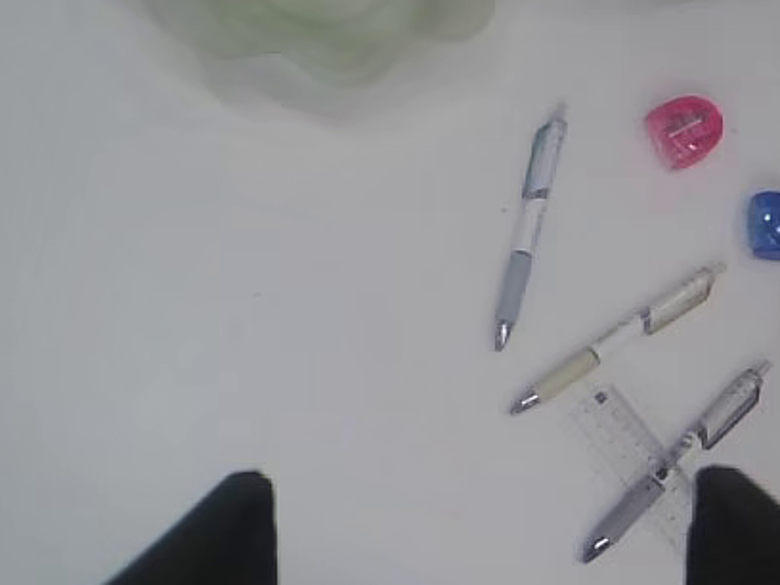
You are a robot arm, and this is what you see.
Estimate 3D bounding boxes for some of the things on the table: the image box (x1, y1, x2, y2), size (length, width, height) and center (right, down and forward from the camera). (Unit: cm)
- pink pencil sharpener: [646, 96, 725, 170], [3.7, 3.7, 1.8], [16.8, -9.1, 52.5] cm

